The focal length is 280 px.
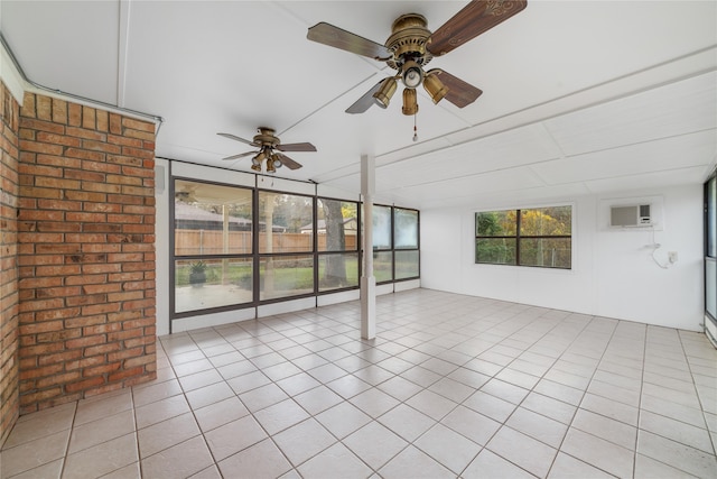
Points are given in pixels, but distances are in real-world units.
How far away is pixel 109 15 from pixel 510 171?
4591 mm

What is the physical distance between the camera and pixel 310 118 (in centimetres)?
278

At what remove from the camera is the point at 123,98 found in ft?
7.96

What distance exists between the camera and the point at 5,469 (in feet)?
5.62

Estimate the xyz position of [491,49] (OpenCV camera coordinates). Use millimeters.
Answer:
(837, -1193, 1779)

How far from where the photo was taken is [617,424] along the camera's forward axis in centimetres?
218

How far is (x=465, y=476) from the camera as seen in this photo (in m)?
1.70

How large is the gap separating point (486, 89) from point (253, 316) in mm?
4774

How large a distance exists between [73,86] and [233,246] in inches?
119

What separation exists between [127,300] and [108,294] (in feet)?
0.50

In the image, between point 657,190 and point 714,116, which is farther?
point 657,190

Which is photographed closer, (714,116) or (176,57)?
(176,57)

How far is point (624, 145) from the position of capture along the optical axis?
10.5ft

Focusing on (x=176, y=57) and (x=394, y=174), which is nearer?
(x=176, y=57)

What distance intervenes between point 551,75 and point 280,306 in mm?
5072

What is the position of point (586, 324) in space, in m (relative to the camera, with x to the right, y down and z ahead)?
(3.81, 1.42, 4.72)

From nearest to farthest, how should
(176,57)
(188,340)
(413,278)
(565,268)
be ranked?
(176,57) < (188,340) < (565,268) < (413,278)

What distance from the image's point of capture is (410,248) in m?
8.15

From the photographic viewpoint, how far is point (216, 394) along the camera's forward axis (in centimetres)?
259

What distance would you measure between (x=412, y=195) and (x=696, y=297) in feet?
16.3

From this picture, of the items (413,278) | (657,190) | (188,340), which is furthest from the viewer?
(413,278)

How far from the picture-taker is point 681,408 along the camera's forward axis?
93.3 inches

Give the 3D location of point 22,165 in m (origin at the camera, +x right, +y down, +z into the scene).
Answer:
(-2.68, -0.59, 2.26)
